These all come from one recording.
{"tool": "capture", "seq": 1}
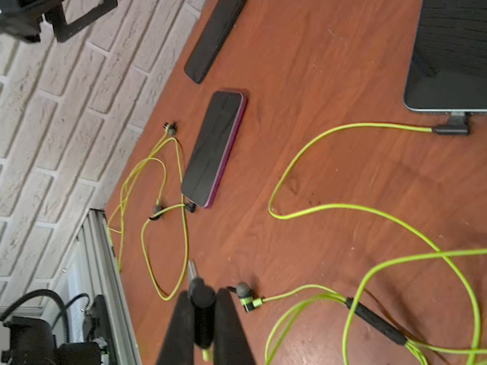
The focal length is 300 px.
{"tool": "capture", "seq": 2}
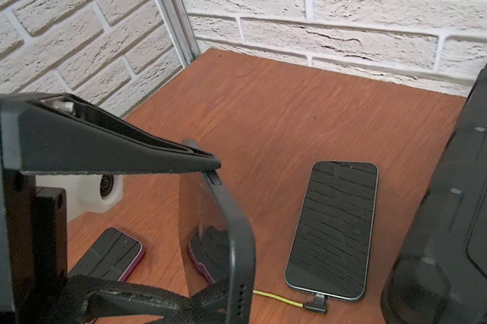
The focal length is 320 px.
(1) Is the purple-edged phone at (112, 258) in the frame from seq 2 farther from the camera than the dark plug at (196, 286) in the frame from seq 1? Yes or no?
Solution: yes
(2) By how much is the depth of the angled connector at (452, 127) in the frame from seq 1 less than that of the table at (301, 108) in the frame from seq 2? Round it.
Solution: 26 cm
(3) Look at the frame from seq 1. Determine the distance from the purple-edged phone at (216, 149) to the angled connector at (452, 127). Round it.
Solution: 24 cm
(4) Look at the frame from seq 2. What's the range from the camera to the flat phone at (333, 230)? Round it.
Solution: 31 cm
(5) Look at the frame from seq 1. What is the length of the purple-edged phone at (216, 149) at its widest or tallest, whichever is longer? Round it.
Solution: 15 cm
